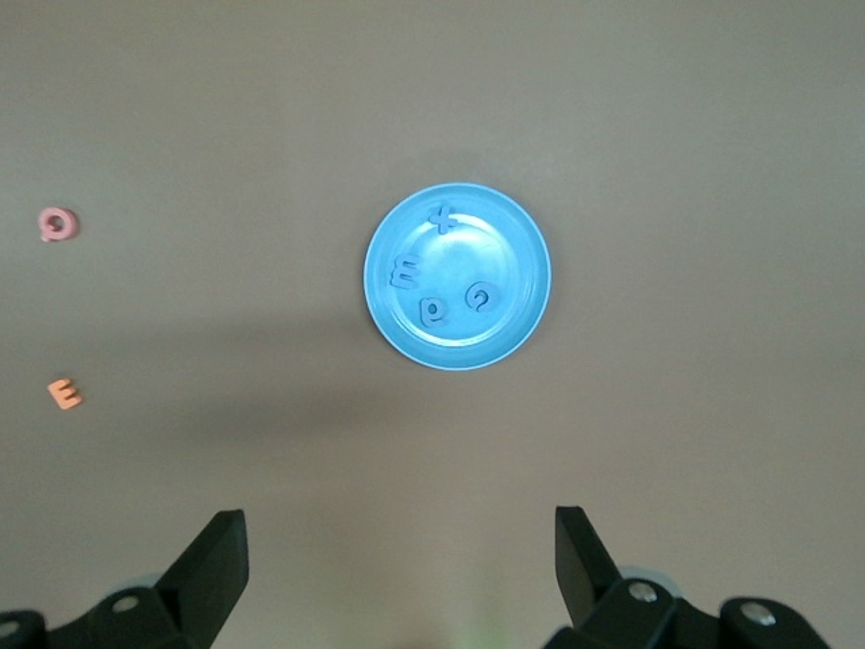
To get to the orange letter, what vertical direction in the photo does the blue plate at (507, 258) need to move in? down
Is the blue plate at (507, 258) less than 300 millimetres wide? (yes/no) yes
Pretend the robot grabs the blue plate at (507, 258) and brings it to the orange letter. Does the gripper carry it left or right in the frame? left
